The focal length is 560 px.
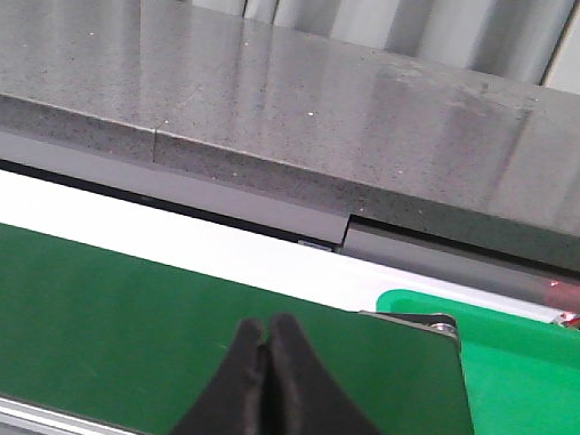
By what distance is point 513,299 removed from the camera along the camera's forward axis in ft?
2.04

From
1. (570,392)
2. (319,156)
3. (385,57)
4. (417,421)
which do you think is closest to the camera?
(417,421)

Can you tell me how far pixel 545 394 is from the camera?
0.51 meters

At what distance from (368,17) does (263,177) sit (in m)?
0.62

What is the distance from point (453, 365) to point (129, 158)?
0.38 m

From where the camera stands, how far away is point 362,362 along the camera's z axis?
392 millimetres

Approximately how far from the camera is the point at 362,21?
3.564 feet

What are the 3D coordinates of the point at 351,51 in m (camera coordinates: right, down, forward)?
(0.112, -0.306, 1.041)

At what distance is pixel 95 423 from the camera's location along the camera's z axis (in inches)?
12.14

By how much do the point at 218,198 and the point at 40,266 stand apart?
0.801 feet

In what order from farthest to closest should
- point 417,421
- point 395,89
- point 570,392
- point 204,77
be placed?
point 395,89
point 204,77
point 570,392
point 417,421

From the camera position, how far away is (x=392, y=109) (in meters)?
0.81

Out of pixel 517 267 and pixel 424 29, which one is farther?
pixel 424 29

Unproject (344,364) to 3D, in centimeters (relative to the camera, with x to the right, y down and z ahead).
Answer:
(3.7, 10.0, 38.6)

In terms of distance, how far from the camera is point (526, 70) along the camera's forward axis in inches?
43.94

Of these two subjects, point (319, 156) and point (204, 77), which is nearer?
point (319, 156)

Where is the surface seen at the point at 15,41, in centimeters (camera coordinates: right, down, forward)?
(-35.3, -22.6, 70.9)

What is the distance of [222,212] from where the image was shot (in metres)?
0.63

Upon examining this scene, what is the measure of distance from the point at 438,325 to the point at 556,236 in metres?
0.21

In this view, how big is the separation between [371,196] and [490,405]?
0.22m

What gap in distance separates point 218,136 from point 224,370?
526mm

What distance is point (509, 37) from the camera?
43.42 inches

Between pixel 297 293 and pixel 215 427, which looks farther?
pixel 297 293
